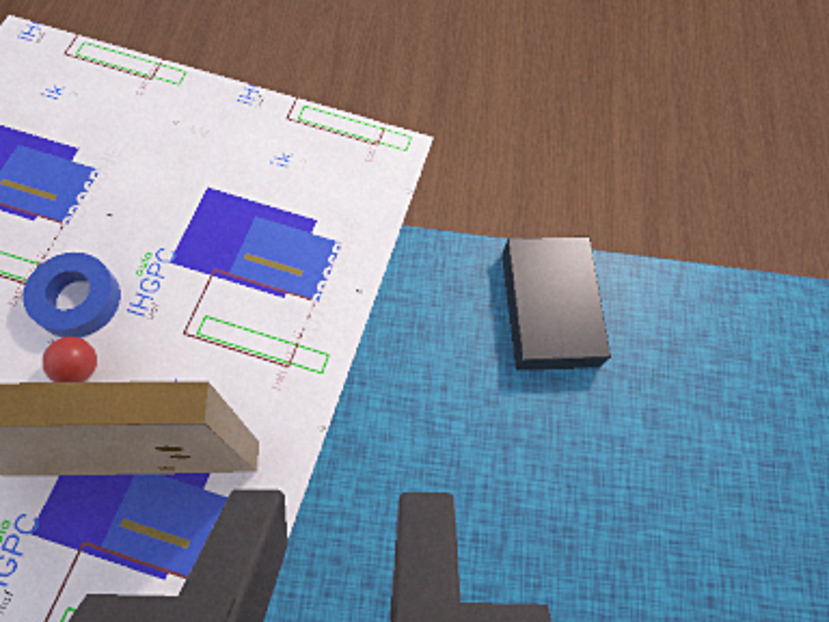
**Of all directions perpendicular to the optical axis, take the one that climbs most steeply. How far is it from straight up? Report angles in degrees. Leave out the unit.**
67

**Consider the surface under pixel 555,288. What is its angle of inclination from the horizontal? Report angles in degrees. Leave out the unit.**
0

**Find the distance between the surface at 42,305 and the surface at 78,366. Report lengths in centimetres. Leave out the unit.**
6

